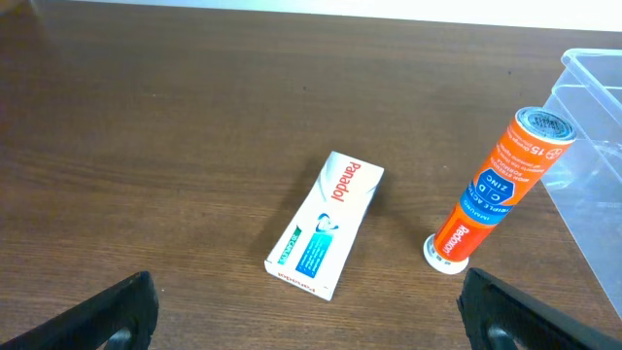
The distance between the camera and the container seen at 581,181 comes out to 26 centimeters.
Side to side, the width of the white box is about 5 centimeters.
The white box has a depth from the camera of 22 centimeters.
